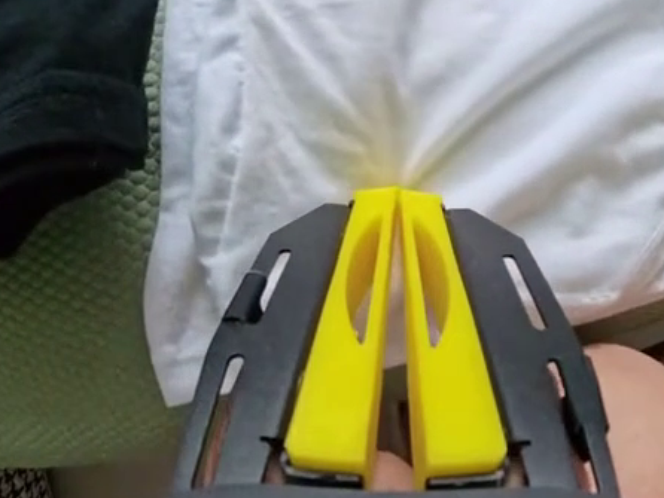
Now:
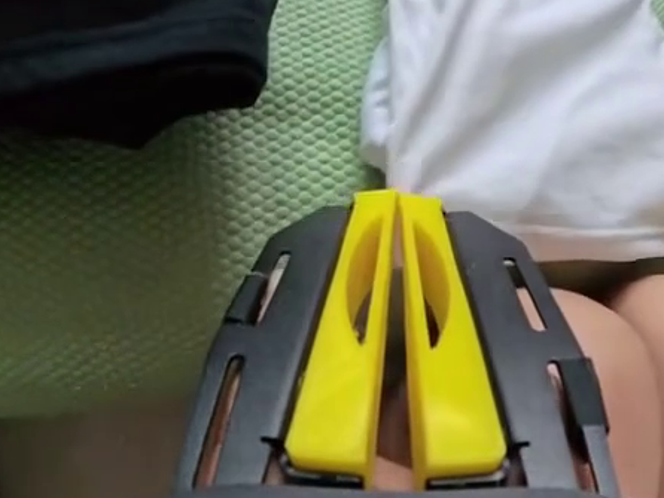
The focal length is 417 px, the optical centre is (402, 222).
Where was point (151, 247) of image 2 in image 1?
[80, 336]
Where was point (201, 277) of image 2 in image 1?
[135, 367]
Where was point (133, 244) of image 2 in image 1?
[62, 334]
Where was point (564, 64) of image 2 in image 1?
[608, 26]
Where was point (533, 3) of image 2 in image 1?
out of view
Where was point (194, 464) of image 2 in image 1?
on the gripper
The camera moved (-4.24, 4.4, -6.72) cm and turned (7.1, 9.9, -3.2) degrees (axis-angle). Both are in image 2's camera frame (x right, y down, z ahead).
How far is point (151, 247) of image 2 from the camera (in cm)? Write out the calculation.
In image 1: (80, 336)
Lens distortion: too large to triangulate
Estimated depth ≈ 17.6 cm
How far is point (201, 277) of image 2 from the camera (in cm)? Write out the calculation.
In image 1: (135, 367)
Lens distortion: too large to triangulate
Estimated depth ≈ 18.4 cm
